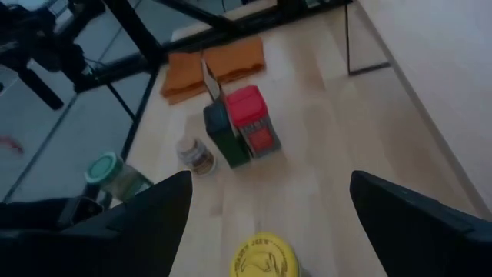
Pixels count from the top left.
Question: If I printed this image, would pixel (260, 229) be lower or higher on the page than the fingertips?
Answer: lower

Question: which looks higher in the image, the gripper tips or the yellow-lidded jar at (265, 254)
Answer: the gripper tips

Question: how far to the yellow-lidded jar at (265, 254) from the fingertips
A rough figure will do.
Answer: about 9 cm

